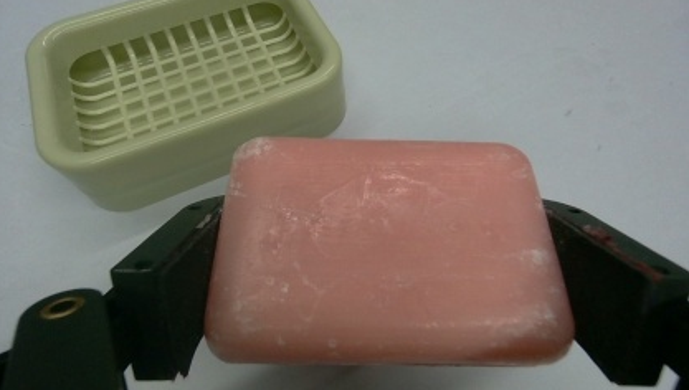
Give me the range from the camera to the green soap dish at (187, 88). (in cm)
16.0 centimetres
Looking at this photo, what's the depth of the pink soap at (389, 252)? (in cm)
7.4 centimetres
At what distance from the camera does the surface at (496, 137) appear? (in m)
0.171 metres
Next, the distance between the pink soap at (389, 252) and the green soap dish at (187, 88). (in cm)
13.2 centimetres
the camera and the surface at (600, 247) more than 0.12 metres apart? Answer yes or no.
no
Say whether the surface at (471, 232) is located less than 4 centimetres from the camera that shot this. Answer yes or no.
no
